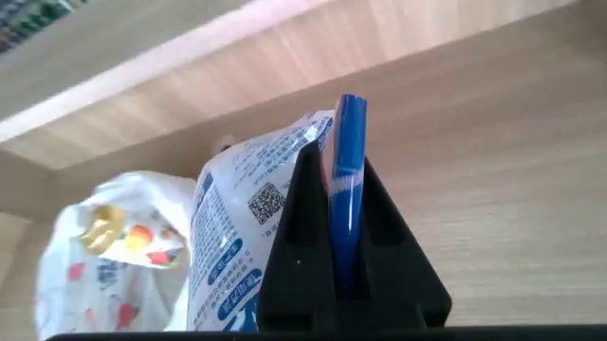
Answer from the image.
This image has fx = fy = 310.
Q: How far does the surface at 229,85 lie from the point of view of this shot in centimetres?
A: Its depth is about 53.1 cm.
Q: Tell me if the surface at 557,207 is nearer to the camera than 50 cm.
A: Yes.
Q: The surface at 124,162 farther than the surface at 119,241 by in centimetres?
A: By about 26.0 cm.
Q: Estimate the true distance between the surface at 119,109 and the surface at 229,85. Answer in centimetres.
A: 22.7 cm
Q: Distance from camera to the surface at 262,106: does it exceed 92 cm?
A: No.
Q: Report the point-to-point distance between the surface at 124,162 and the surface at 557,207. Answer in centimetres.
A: Roughly 74.4 cm.
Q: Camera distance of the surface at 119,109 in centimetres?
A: About 58.3 cm.
